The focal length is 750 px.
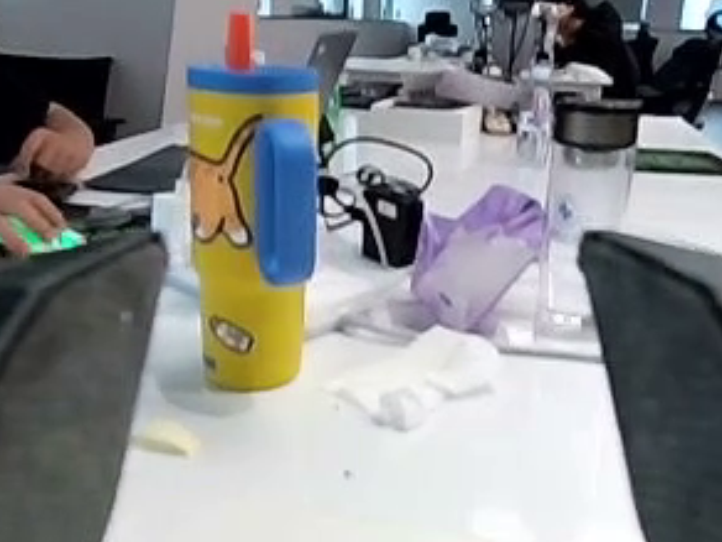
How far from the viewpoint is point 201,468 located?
41.2cm

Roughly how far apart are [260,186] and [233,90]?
0.192ft

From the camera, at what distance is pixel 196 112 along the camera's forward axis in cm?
44.7

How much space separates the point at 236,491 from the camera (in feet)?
1.300

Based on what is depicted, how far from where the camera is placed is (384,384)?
19.75 inches

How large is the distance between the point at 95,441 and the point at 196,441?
0.369m

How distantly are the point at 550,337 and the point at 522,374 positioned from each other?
0.065m

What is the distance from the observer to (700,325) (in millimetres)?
73

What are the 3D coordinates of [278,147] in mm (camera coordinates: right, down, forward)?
(-45, -68, 406)

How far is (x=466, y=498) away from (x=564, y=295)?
0.235 m

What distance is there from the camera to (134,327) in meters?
0.093

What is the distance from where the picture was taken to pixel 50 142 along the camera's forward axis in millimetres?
978

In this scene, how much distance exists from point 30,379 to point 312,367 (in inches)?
18.51

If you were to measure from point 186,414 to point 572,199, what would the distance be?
12.57 inches

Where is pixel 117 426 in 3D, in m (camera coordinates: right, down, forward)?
(-0.029, 0.018, 0.090)

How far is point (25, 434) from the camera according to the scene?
0.230 feet

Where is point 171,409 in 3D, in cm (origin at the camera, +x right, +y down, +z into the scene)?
(-11.8, 8.6, 47.1)

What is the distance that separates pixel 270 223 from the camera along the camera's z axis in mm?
439
